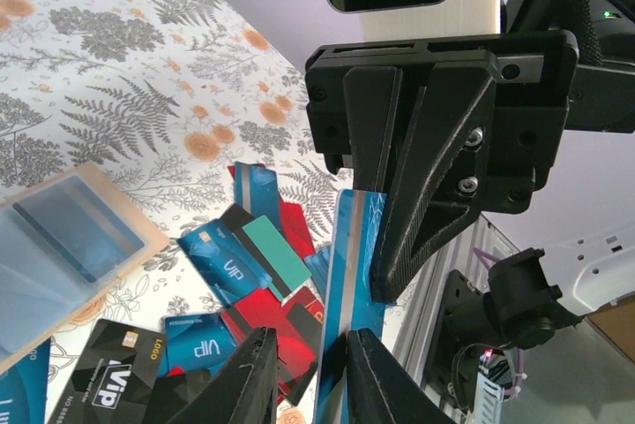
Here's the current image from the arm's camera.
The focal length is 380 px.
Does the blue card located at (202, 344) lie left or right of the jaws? left
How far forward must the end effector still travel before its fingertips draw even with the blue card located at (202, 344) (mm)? 164 mm
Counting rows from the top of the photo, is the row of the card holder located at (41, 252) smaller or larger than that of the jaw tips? smaller
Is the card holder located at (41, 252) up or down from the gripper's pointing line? down
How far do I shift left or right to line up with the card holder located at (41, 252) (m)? 0.199 m left
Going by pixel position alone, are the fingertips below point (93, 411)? no
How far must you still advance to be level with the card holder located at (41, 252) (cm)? 16.5 cm
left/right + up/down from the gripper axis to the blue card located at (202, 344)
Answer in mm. 90 mm left and 160 mm down
